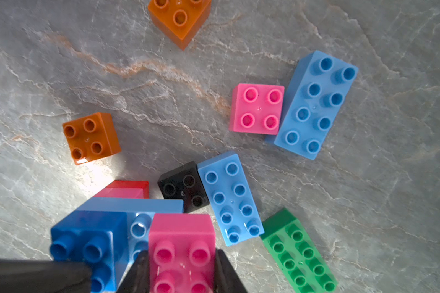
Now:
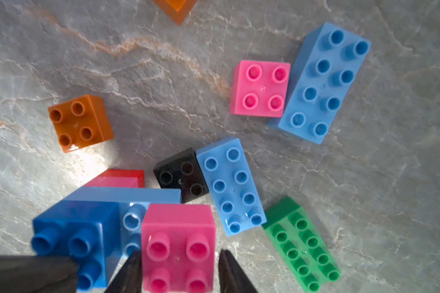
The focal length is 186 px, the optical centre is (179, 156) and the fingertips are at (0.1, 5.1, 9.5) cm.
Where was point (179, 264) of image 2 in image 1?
[183, 269]
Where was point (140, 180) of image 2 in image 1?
[145, 191]
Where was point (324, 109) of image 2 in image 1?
[316, 128]
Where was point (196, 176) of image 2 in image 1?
[198, 188]
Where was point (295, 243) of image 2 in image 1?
[292, 253]
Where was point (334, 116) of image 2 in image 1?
[326, 134]
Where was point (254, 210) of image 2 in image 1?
[253, 221]
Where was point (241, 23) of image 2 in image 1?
[239, 48]
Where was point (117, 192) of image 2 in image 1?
[124, 203]
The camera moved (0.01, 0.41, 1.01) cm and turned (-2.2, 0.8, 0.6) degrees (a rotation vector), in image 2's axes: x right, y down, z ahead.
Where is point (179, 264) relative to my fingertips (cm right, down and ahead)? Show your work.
Same point in image 1: (183, 269)
Lens distortion: small
Without the rotation = (183, 269) rotated by (2.2, -0.8, -0.6) degrees = (181, 259)
Disparity in y = 259 - 264 = -5 px, too small to triangulate
Estimated depth ≈ 7.9 cm
Right of the camera ≈ 0.0 cm
Down from the camera ≈ 4.3 cm
From the fingertips = (right, down, depth) - fingertips = (0.0, 4.3, 7.9) - (0.1, 5.1, 9.5) = (-0.1, -0.8, -1.6) cm
Between the fingers? maybe
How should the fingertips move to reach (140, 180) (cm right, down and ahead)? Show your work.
Same point in image 1: (145, 191)
Lens distortion: small
Without the rotation = (145, 191) rotated by (2.2, -0.8, -0.6) degrees = (143, 184)
Disparity in y = 184 - 180 = 4 px, too small to triangulate
Estimated depth ≈ 14.1 cm
Right of the camera = (x - centre x) × depth / focal length = (140 - 179) × 14.1 / 186 = -3.0 cm
Down from the camera = (y - centre y) × depth / focal length = (180 - 156) × 14.1 / 186 = 1.8 cm
From the fingertips = (right, down, depth) - fingertips = (-3.0, 1.8, 14.1) - (0.1, 5.1, 9.5) = (-3.1, -3.3, 4.6) cm
Between the fingers? no
